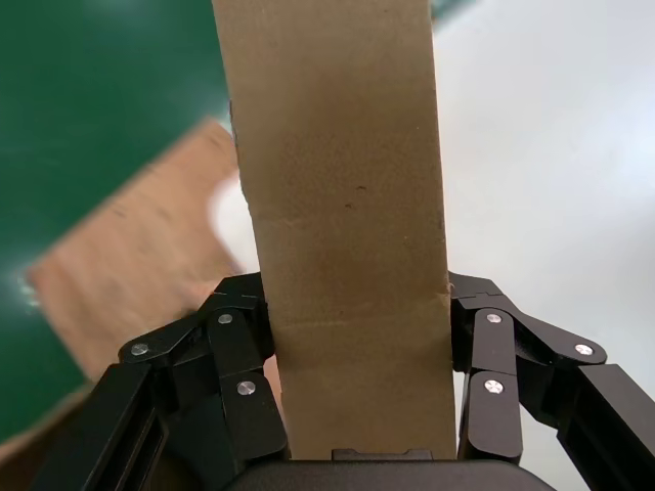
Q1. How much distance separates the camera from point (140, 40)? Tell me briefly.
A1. Measured from the camera, point (140, 40) is 55.6 centimeters away.

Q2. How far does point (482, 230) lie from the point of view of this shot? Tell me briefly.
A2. Point (482, 230) sits 55.0 centimeters from the camera.

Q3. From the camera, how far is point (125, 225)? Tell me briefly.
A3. In this image, the depth of point (125, 225) is roughly 56.4 centimeters.

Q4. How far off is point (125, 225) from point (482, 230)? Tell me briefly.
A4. Point (125, 225) lies at a distance from point (482, 230) of about 44.9 centimeters.

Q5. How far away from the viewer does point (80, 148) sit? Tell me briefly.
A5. Point (80, 148) is at a depth of 56.3 centimeters.

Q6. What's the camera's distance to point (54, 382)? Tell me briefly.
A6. From the viewpoint of this photo, point (54, 382) is 57.3 centimeters away.

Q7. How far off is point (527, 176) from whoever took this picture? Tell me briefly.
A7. In camera coordinates, point (527, 176) has a depth of 54.3 centimeters.

